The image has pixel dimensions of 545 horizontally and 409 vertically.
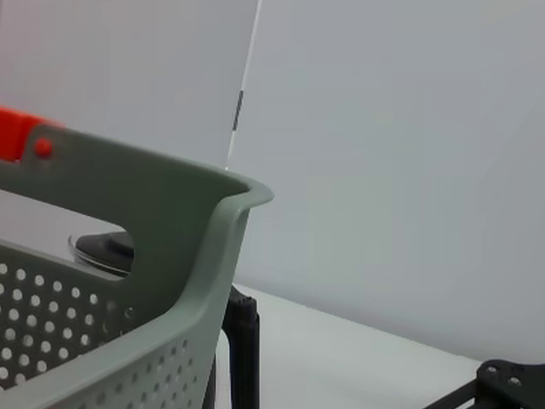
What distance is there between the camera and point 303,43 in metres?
0.884

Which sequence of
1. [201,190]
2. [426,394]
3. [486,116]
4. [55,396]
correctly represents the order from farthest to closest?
1. [486,116]
2. [426,394]
3. [201,190]
4. [55,396]

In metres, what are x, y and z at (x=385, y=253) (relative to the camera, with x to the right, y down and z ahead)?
(0.119, 0.052, 0.870)

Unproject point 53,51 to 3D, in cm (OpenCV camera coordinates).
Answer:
(-15.3, -10.7, 60.0)

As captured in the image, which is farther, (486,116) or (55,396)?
(486,116)

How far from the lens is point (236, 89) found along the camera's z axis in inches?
35.44

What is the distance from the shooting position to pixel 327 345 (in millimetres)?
769

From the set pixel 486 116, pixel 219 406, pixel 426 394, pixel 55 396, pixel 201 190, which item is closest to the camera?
pixel 55 396

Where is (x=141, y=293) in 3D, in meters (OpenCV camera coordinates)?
(-0.060, 0.041, 0.381)

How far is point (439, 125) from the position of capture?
84.2 cm

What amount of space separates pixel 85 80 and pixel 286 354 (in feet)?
0.933

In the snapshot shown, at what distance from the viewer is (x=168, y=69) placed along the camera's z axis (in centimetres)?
75.5

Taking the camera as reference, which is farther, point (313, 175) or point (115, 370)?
point (313, 175)

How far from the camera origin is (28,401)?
18.9 cm

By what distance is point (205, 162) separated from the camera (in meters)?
0.871

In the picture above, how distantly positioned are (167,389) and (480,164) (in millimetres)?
604

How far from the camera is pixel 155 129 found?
29.80 inches

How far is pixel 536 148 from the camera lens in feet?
2.663

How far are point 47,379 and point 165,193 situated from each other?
17.4cm

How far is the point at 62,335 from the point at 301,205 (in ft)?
1.708

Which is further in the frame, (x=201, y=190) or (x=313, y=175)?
(x=313, y=175)

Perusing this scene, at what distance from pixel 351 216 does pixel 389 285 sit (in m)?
0.083

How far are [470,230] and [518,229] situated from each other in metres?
0.047
